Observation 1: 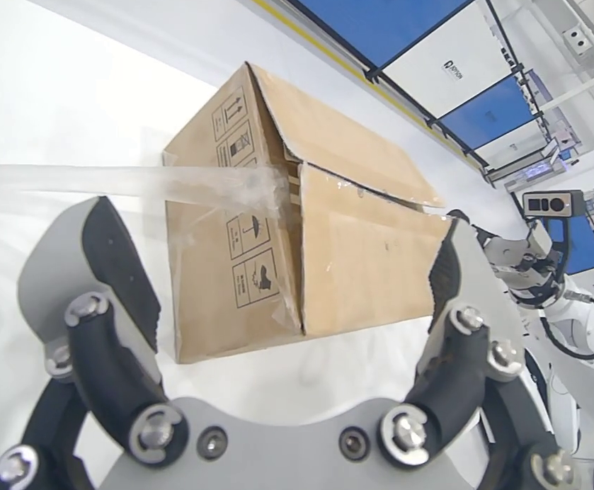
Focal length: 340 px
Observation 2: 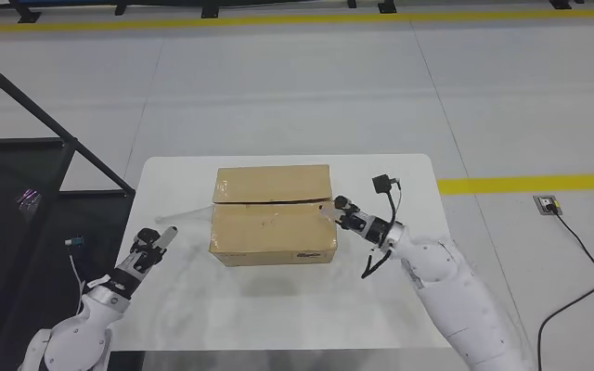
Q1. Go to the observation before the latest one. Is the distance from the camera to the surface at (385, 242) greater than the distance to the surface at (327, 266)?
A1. Yes.

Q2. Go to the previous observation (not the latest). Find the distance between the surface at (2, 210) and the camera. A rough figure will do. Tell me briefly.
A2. It's roughly 25 centimetres from the lens.

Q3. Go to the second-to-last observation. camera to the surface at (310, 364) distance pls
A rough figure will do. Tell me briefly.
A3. Around 45 centimetres.

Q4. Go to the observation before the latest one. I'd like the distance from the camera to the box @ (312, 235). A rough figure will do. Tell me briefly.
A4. Roughly 24 centimetres from the viewpoint.

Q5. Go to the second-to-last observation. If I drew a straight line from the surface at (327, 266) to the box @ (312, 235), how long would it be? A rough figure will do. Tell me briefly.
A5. Looks like 3 centimetres.

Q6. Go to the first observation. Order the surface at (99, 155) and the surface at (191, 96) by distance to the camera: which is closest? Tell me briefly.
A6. That would be the surface at (99, 155).

